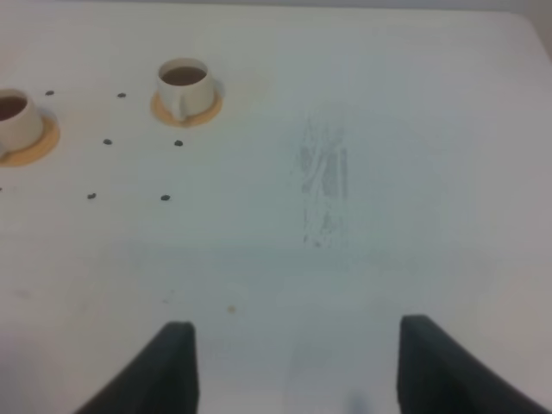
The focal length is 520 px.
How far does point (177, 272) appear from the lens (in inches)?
16.40

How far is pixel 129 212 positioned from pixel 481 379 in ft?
1.33

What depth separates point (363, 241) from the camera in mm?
435

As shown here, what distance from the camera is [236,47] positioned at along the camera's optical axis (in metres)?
0.63

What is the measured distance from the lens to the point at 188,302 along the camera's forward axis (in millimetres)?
398

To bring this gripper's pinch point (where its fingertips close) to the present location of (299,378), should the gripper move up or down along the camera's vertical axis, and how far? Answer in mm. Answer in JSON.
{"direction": "down", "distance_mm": 86}

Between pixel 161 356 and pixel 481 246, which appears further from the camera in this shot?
pixel 481 246

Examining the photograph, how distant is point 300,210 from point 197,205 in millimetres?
91

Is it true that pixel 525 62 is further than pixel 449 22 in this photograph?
No

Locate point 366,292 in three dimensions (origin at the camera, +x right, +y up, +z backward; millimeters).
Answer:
(68, -65, -402)

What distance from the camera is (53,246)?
43.5 cm

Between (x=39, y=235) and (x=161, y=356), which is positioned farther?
(x=39, y=235)

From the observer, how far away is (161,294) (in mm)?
403

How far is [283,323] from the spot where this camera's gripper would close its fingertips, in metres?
0.27

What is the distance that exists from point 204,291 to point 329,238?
0.11 metres

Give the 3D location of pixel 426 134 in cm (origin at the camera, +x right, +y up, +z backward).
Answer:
(14.8, 7.4, -52.5)

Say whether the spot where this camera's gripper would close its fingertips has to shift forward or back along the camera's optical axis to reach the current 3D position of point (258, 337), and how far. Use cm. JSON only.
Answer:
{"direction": "forward", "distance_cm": 25.8}

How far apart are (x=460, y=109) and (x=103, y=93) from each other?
0.38 metres

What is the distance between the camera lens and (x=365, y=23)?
660 mm

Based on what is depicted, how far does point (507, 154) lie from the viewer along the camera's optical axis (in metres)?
0.50

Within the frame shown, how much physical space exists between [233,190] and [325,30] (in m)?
0.28

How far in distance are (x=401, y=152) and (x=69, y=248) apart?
0.31 metres

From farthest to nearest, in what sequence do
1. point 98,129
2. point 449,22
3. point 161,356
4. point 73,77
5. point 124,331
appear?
point 449,22 > point 73,77 > point 98,129 > point 124,331 > point 161,356

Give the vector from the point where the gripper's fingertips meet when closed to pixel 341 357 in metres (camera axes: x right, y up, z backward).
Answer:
(0.042, -0.074, -0.248)

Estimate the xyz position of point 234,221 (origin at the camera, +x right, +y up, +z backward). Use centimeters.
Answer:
(-3.8, -1.1, -45.1)

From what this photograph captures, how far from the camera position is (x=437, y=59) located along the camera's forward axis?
0.61 m

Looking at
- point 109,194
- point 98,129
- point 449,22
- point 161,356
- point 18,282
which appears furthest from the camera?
point 449,22
